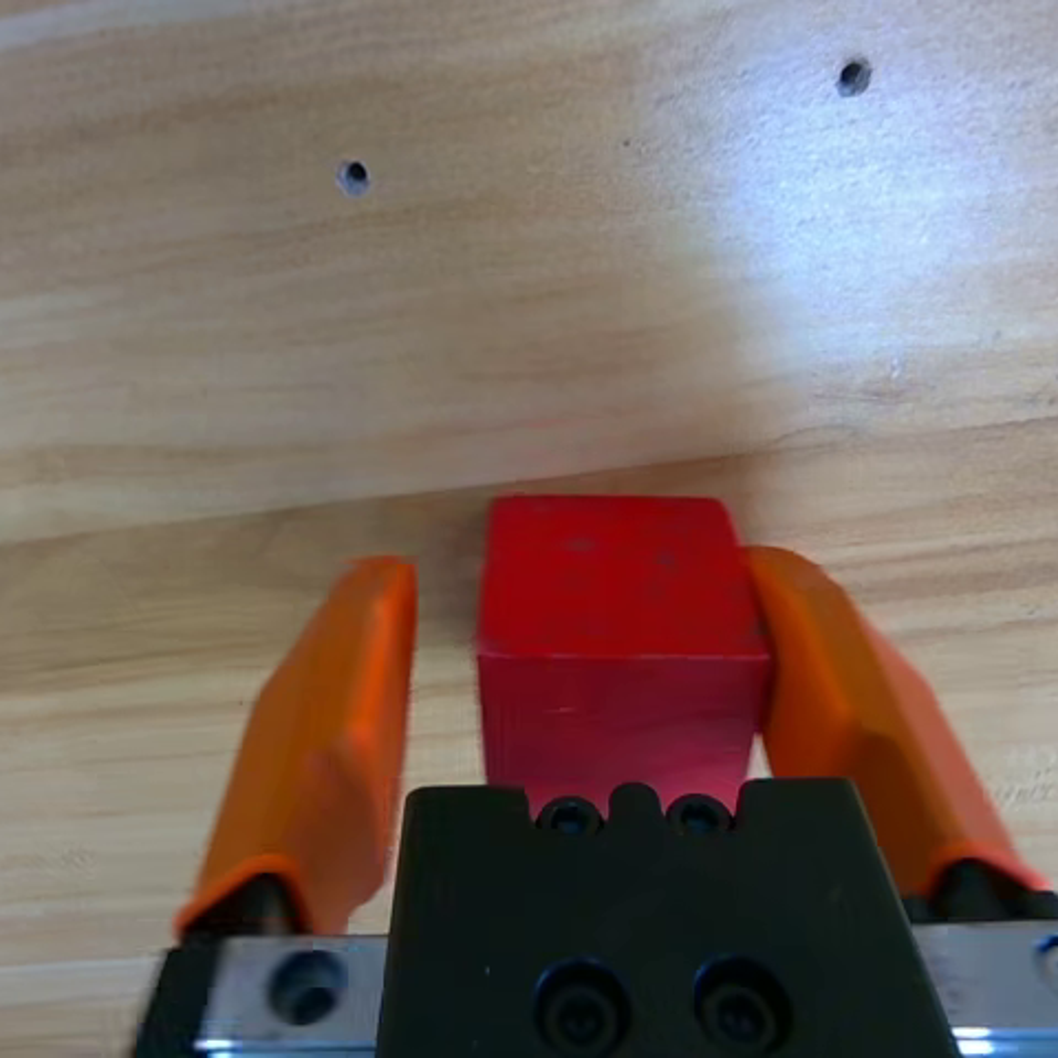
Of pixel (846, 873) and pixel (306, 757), pixel (306, 757) is lower.
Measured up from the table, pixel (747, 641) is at 37mm.
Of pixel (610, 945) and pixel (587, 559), pixel (587, 559) is lower.
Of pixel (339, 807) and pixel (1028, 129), pixel (1028, 129) is lower.
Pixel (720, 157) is 0mm above the table.
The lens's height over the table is 126mm.
